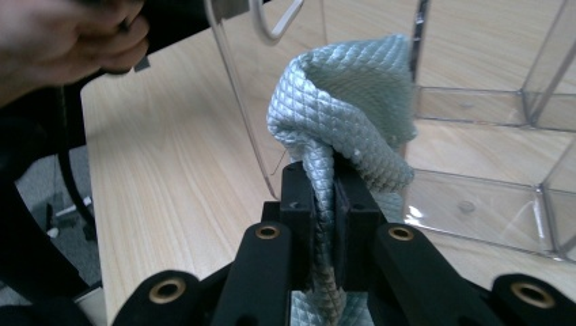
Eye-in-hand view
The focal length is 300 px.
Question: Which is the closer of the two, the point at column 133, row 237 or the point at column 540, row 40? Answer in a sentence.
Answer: The point at column 133, row 237 is closer.

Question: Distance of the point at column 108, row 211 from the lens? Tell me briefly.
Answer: About 0.239 m.

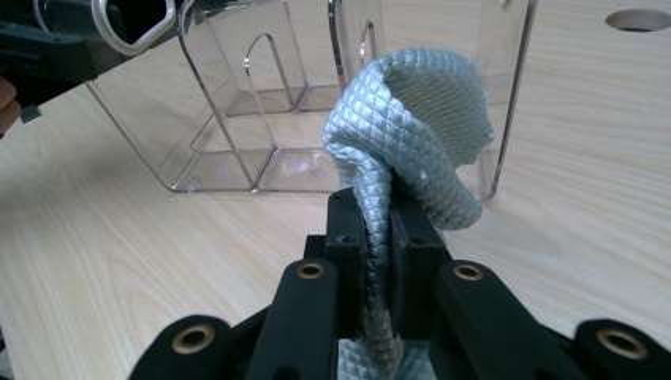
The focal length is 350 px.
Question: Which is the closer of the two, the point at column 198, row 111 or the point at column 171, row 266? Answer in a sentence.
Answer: The point at column 171, row 266 is closer.

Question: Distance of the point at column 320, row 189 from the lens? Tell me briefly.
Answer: About 0.247 m.

